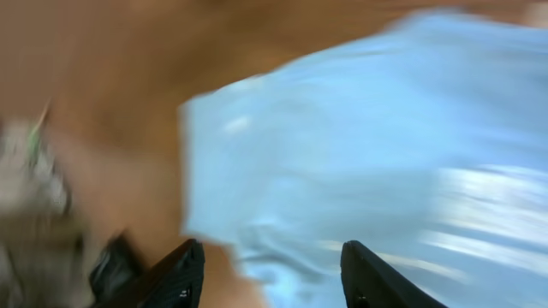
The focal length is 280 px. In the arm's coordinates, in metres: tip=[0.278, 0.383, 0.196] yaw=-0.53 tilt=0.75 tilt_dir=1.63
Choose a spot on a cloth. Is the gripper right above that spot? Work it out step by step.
Cloth: at (373, 145)
Where the gripper would land: (367, 221)
Error right in the image ~ 0.010 m
Error up in the image ~ 0.073 m
Image right, in the arm's axes = (cos(yaw), sin(yaw)) = (cos(-0.53), sin(-0.53)) = (0.863, -0.506)
Image up, in the arm's axes = (-sin(yaw), cos(yaw)) = (0.506, 0.863)
Move = error right * image right + error up * image up = 0.010 * (0.863, -0.506) + 0.073 * (0.506, 0.863) = (0.046, 0.058) m
Goal = tip + move = (0.278, 0.383) + (0.046, 0.058) = (0.324, 0.441) m
Distance to move = sqrt(0.046**2 + 0.058**2) = 0.074 m
Lined up (within 0.02 m)? 0.074 >= 0.02, so no
